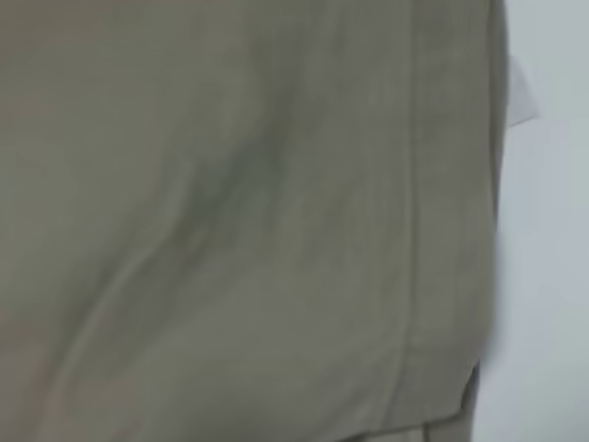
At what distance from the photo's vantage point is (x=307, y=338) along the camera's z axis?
25.6 centimetres

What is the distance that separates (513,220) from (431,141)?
0.155 ft

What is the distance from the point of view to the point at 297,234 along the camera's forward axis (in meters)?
0.251

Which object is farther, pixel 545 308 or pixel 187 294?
pixel 545 308

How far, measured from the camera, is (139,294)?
0.811ft

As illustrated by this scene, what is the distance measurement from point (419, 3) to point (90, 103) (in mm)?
90

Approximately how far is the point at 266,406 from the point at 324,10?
106 millimetres

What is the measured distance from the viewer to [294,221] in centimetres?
25.1

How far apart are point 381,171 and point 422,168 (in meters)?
0.011

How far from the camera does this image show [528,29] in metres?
0.284

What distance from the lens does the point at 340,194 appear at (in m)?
0.253

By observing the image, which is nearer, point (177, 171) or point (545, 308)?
point (177, 171)

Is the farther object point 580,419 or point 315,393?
point 580,419

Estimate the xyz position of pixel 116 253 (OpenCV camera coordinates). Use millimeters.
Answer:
(-46, 8, 244)

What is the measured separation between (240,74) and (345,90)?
0.028 meters

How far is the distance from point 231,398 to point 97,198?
0.063 meters

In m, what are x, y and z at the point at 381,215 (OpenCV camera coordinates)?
(0.023, -0.002, 0.256)

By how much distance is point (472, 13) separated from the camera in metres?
0.256

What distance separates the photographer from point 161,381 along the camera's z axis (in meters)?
0.251

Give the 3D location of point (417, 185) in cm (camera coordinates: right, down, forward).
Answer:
(3.3, -1.0, 25.8)

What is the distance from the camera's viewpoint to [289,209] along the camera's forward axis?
9.86 inches
